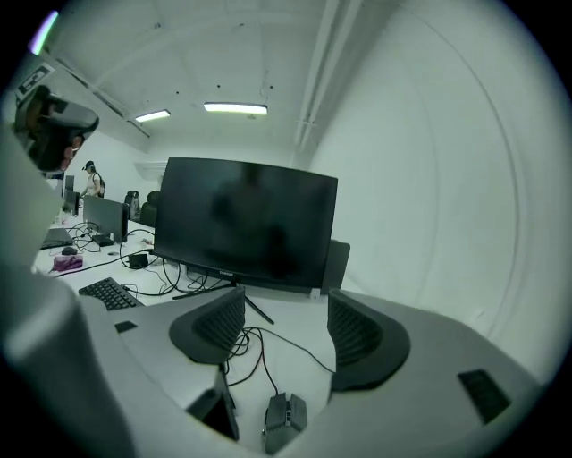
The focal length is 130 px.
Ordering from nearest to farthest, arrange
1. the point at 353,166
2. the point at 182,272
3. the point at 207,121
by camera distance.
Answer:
1. the point at 182,272
2. the point at 353,166
3. the point at 207,121

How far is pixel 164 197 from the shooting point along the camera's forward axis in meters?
0.376

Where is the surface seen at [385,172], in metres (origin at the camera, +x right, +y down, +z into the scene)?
(0.578, -0.313, 0.653)

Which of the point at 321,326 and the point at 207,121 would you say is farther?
the point at 207,121

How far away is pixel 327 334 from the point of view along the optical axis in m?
0.343

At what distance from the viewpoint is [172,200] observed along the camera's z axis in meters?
0.379

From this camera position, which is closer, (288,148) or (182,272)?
(182,272)

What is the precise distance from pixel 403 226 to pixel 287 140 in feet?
10.957

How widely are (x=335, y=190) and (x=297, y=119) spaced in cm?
297.7

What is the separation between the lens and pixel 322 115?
2113 millimetres

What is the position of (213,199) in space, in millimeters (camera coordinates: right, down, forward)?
(-227, -85, 389)

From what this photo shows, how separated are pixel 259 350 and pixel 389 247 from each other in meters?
0.688

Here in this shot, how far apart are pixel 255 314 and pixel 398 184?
33.31 inches

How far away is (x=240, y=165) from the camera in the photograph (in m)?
0.390

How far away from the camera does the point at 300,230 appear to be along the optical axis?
0.410 m

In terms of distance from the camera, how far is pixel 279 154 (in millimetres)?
3124

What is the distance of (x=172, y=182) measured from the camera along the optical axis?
377mm
